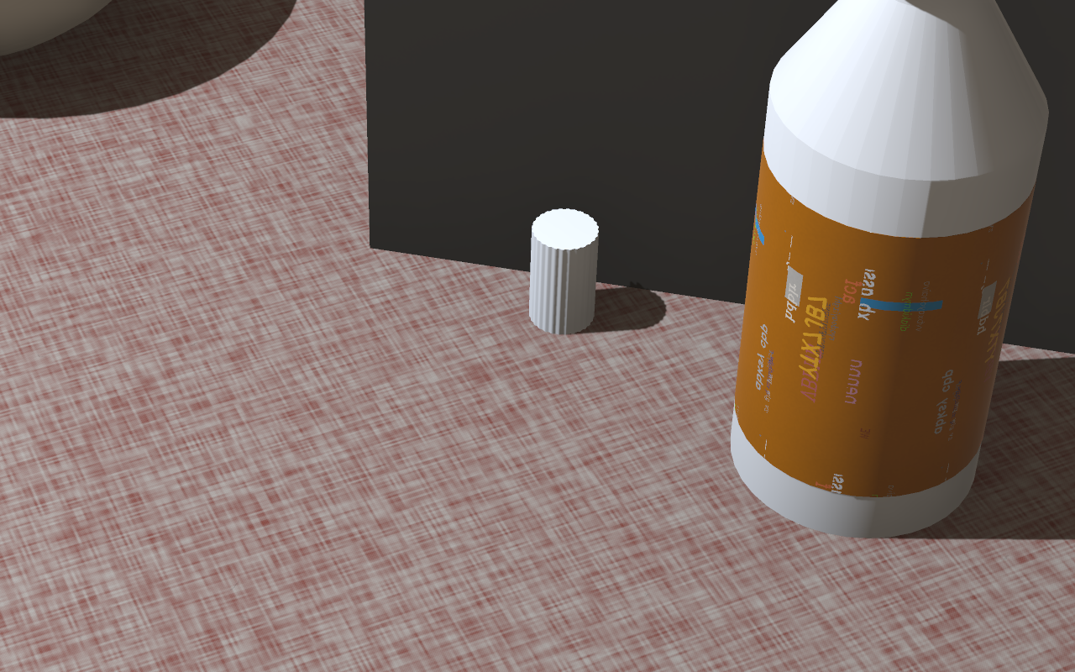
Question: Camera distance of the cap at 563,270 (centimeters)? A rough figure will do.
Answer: 65

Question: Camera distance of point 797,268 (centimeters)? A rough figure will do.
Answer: 57

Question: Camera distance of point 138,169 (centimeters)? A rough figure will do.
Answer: 72

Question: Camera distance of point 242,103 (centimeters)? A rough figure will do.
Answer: 75

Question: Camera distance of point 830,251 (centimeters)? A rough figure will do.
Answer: 56

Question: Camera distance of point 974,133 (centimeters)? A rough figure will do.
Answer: 54

